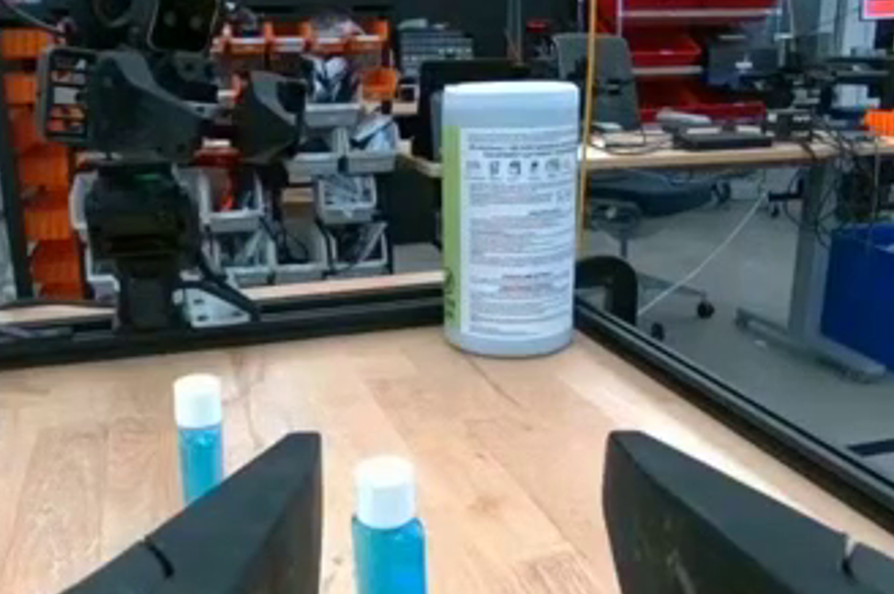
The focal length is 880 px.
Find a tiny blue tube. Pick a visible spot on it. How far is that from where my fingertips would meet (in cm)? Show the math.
Where the fingertips would meet: at (462, 463), depth ≈ 10.9 cm
Tiny blue tube: at (388, 532), depth ≈ 33.6 cm
Ahead = object depth − fingertip depth = 33.6 − 10.9 = 22.7 cm
Right of the fingertips ≈ -0.6 cm
Down from the fingertips ≈ 6.5 cm
Total distance = √(ahead² + right² + down²) = √(22.7² + (-0.6)² + 6.5²) = 23.6 cm
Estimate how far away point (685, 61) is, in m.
4.945
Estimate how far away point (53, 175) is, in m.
2.591
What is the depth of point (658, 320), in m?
3.476
